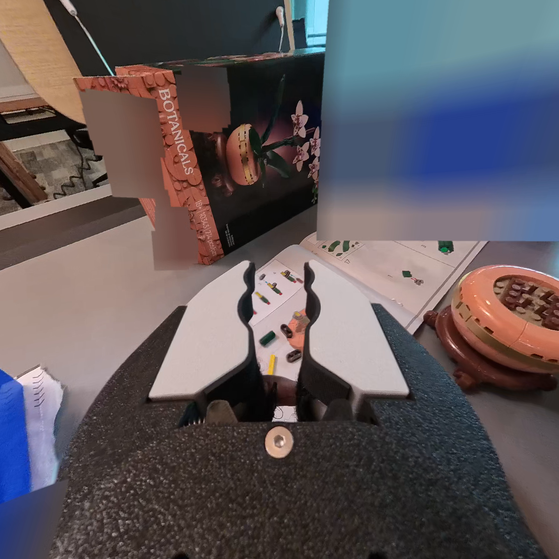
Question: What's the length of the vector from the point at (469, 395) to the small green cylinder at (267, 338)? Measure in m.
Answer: It's about 0.170 m.

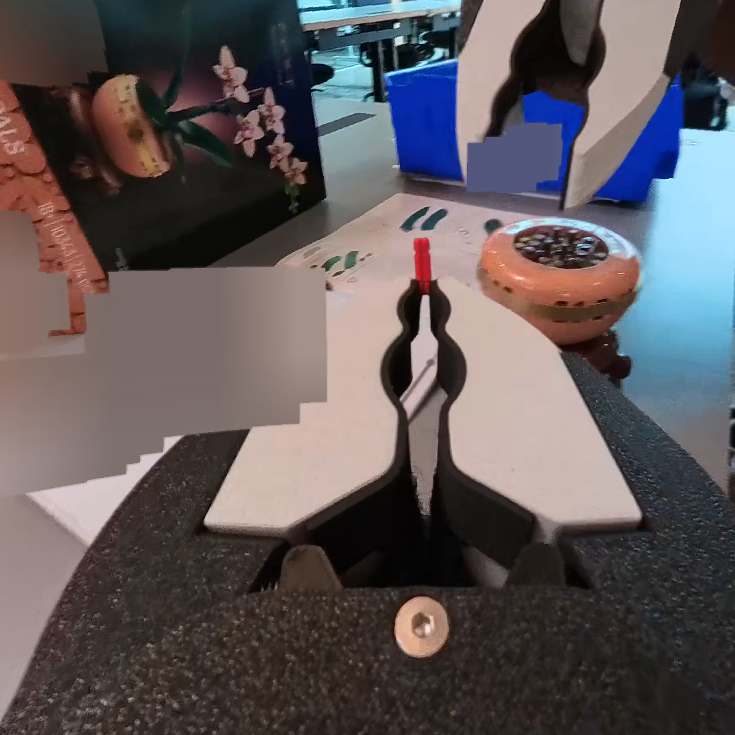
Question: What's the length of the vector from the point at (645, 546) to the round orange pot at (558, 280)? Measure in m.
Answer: It's about 0.154 m.

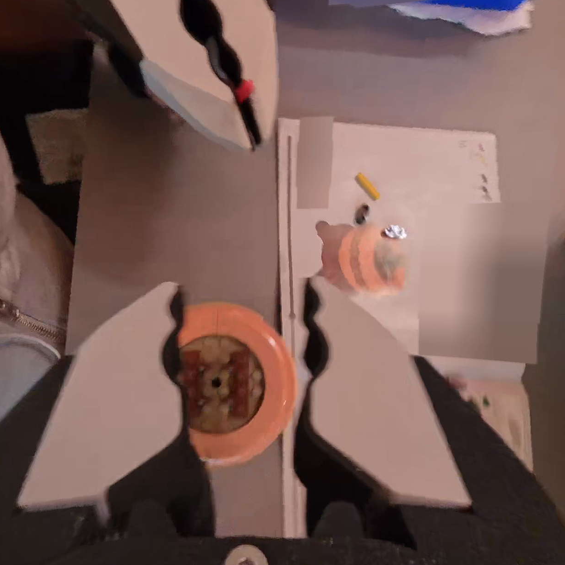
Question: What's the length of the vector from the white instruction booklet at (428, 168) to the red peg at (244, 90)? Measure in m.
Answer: It's about 0.200 m.

